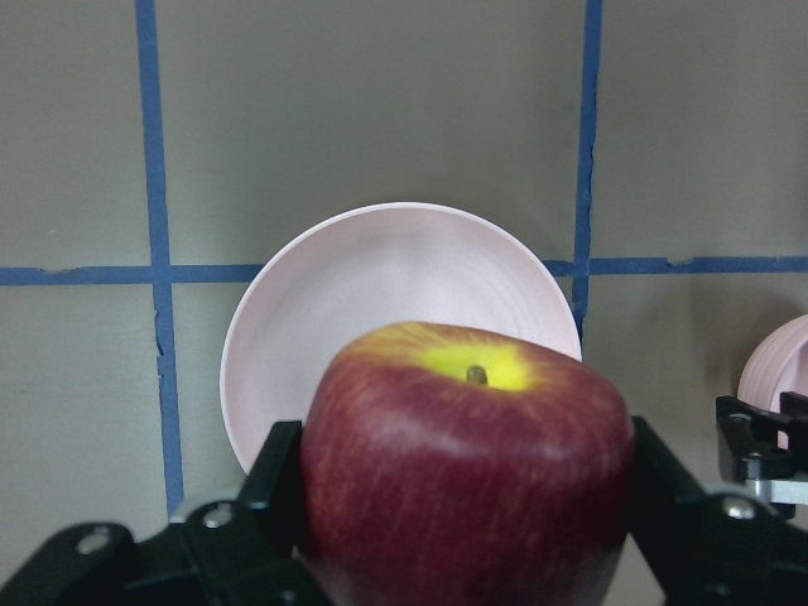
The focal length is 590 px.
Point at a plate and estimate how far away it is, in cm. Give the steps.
Location: (376, 265)
Edges: (221, 366), (538, 260)
Size in the image = sqrt((538 - 221)^2 + (366 - 260)^2) = 334 px
True size ≈ 17.5 cm
Distance = focal length * true size / size in the image = 590 * 17.5 / 334 = 30.9 cm
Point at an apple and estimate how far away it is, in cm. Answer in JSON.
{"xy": [467, 453], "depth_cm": 10.4}
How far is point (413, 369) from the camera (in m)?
0.122
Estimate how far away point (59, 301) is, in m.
0.318
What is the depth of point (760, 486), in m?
0.232
